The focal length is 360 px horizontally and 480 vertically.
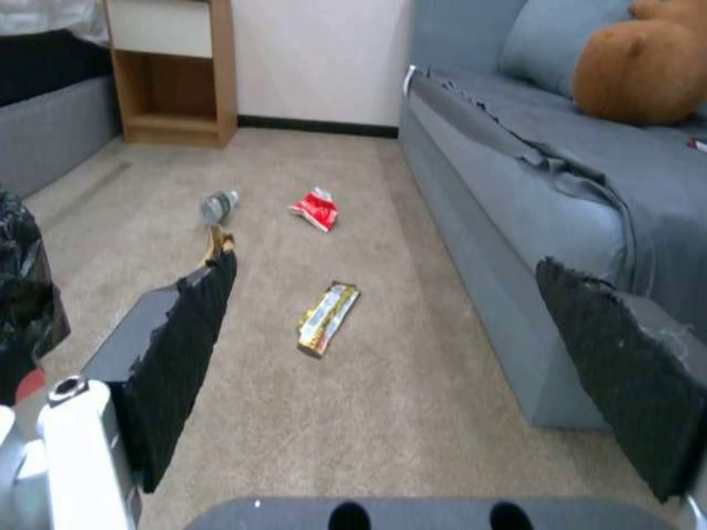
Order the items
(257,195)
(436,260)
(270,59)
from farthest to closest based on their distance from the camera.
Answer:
1. (270,59)
2. (257,195)
3. (436,260)

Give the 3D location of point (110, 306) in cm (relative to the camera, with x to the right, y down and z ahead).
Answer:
(-49.3, 5.9, 72.0)

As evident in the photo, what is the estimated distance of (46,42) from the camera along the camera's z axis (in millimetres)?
1135

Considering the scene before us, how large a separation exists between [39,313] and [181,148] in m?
1.243

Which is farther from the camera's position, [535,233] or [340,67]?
[340,67]

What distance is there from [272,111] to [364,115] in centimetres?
46.3

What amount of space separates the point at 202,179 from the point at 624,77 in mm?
1238

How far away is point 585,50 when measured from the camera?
0.899 m

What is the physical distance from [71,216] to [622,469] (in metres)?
1.311

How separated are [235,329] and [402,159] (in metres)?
1.123

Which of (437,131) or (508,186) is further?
(437,131)

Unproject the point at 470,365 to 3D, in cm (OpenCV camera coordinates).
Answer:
(21.9, 14.0, 68.3)

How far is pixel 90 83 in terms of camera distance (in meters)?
1.331

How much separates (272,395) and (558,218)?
1.560 feet

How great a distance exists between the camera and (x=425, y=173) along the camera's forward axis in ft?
4.084

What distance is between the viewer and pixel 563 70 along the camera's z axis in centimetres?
111.8

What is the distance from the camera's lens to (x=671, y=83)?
80.2 cm

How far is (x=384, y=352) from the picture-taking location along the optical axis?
0.690 metres

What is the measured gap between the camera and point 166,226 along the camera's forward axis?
3.231ft

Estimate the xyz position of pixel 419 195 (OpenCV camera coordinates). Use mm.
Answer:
(234, -197, 1306)

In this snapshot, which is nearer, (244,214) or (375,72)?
(244,214)

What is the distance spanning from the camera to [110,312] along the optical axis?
0.708 m

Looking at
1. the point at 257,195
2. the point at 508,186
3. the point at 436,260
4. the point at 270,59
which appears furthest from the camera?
the point at 270,59
